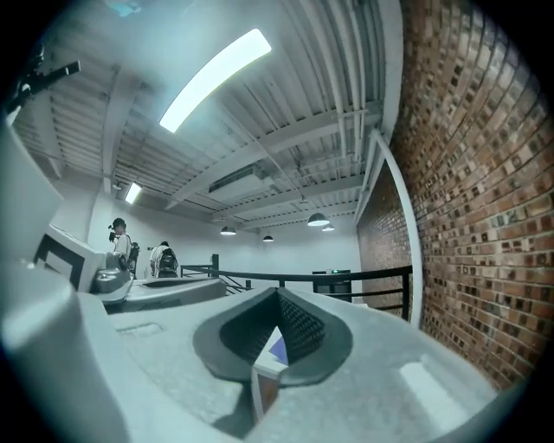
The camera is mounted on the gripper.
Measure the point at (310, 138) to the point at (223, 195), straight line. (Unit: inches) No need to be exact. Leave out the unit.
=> 93
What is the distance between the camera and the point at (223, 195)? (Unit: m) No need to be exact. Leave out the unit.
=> 3.04
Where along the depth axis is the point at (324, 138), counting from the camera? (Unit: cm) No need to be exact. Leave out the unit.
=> 190
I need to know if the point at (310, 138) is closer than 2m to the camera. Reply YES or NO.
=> YES.
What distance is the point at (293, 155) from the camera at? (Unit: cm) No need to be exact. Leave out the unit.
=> 228
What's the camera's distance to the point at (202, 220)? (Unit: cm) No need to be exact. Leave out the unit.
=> 473
